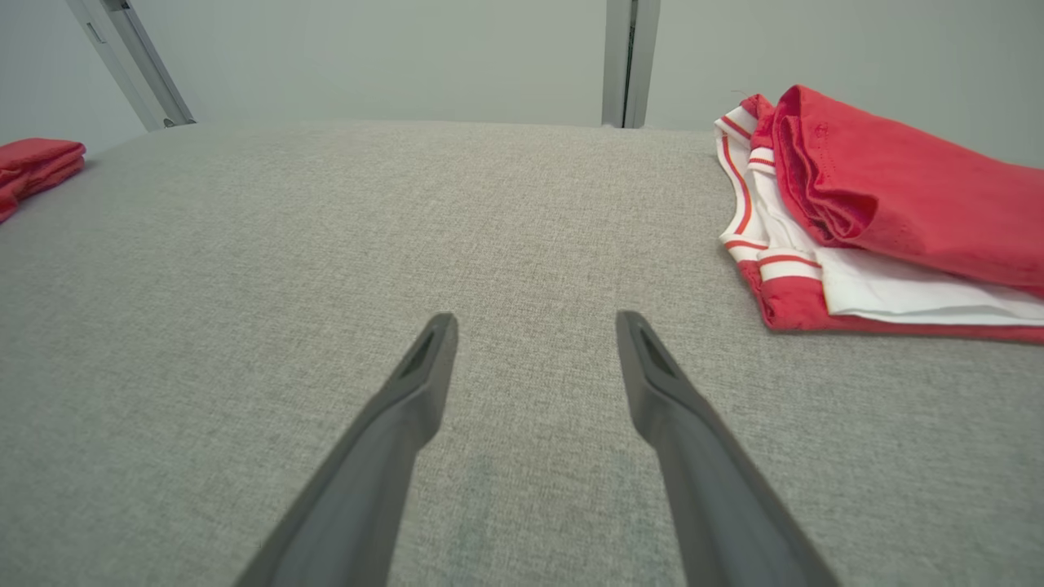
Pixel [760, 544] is 3 inches above the work surface.
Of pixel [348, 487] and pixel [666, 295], pixel [348, 487] is higher.
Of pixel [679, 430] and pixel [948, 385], pixel [679, 430] is higher.
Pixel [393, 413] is 3 inches above the work surface.
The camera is 6 inches above the work surface.
